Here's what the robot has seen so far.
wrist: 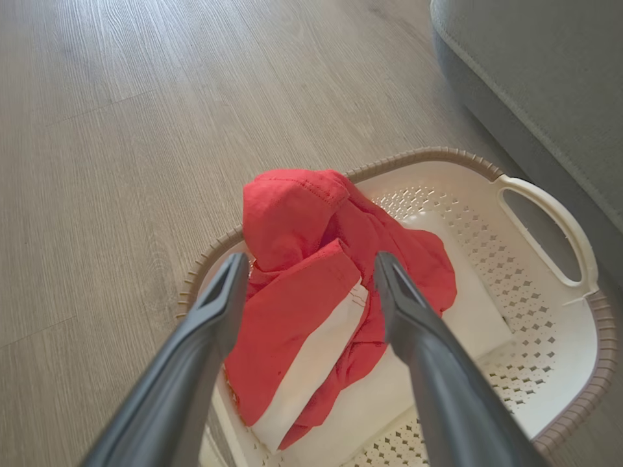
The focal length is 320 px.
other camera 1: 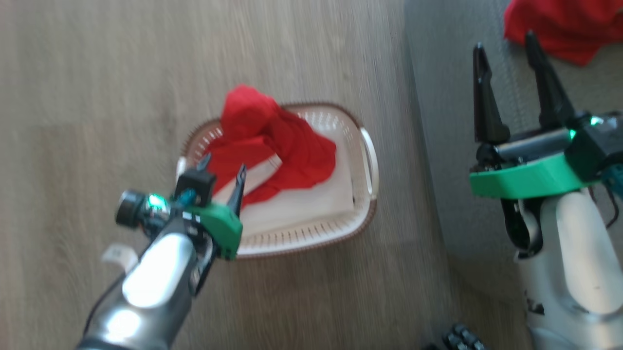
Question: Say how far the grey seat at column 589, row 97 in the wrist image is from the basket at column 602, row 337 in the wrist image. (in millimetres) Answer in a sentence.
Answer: The basket at column 602, row 337 in the wrist image lies at a distance from the grey seat at column 589, row 97 in the wrist image of about 218 millimetres.

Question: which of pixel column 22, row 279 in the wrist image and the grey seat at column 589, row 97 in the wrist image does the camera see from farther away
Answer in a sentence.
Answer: Out of pixel column 22, row 279 in the wrist image and the grey seat at column 589, row 97 in the wrist image, the one further from the camera is pixel column 22, row 279 in the wrist image.

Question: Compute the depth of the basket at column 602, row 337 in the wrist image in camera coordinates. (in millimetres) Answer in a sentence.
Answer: The distance from the camera to the basket at column 602, row 337 in the wrist image comes out to 230 millimetres.

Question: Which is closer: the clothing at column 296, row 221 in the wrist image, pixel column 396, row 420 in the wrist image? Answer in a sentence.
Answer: Of the two, the clothing at column 296, row 221 in the wrist image and pixel column 396, row 420 in the wrist image, the one nearest the camera is the clothing at column 296, row 221 in the wrist image.

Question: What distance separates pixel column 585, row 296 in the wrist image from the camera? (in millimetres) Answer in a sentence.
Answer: Pixel column 585, row 296 in the wrist image has a depth from the camera of 244 millimetres.

